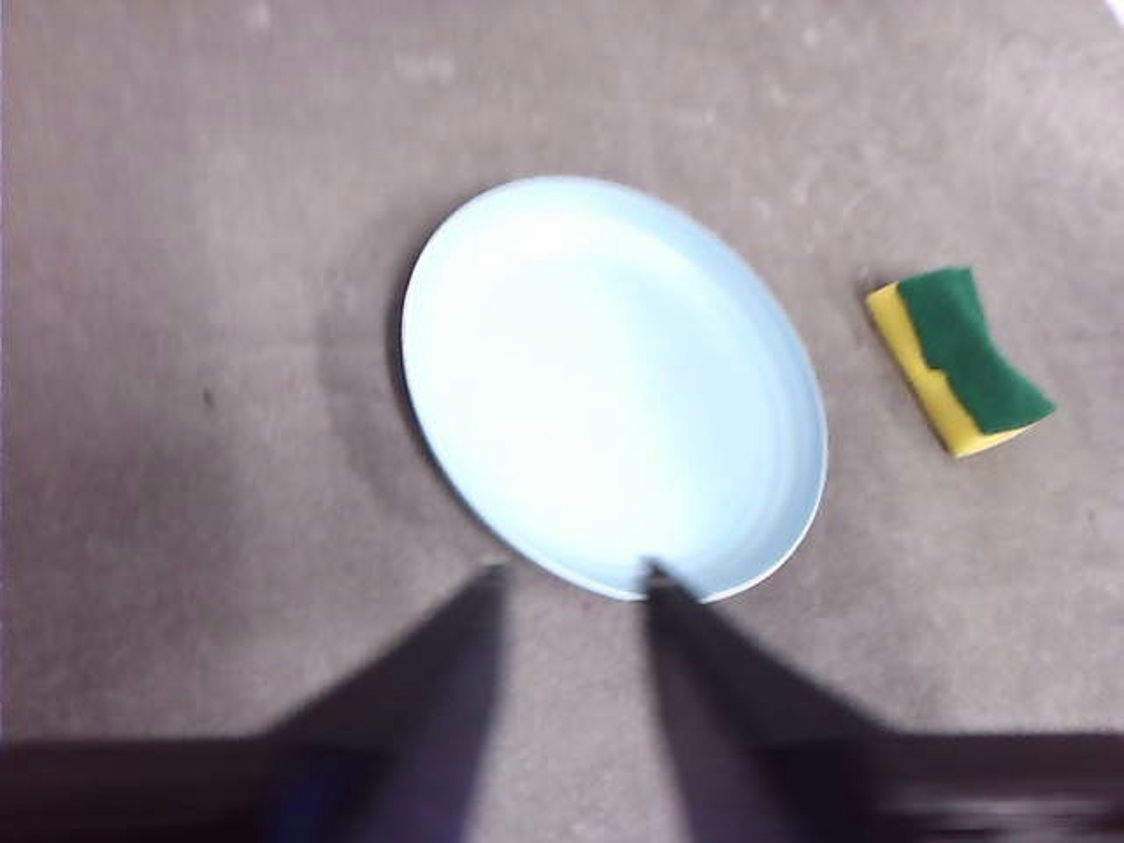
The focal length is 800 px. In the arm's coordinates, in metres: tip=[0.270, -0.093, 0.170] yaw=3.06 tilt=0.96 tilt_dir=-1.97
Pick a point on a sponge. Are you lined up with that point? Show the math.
Sponge: at (977, 399)
Spot straight below the gripper: (375, 737)
Error right in the picture ≈ 0.286 m
Error up in the picture ≈ 0.181 m
Picture right, in the arm's axes = (cos(yaw), sin(yaw)) = (cos(3.06), sin(3.06)) = (-0.997, 0.082)
Picture up, in the arm's axes = (-sin(yaw), cos(yaw)) = (-0.082, -0.997)
Move = error right · picture right + error up · picture up = 0.286 · (-0.997, 0.082) + 0.181 · (-0.082, -0.997) = (-0.300, -0.157) m
Target = tip + move = (0.270, -0.093) + (-0.300, -0.157) = (-0.030, -0.250) m
Length of the move = √((-0.300)² + (-0.157)²) = 0.339 m
Lined up (within 0.02 m)? 0.339 ≥ 0.02, so no
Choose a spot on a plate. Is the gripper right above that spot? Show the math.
Plate: at (615, 394)
Spot straight below the gripper: (375, 737)
Error right in the picture ≈ 0.086 m
Error up in the picture ≈ 0.150 m
Picture right, in the arm's axes = (cos(yaw), sin(yaw)) = (cos(3.06), sin(3.06)) = (-0.997, 0.082)
Picture up, in the arm's axes = (-sin(yaw), cos(yaw)) = (-0.082, -0.997)
Move = error right · picture right + error up · picture up = 0.086 · (-0.997, 0.082) + 0.150 · (-0.082, -0.997) = (-0.098, -0.142) m
Target = tip + move = (0.270, -0.093) + (-0.098, -0.142) = (0.172, -0.235) m
Length of the move = √((-0.098)² + (-0.142)²) = 0.173 m
Lined up (within 0.02 m)? 0.173 ≥ 0.02, so no
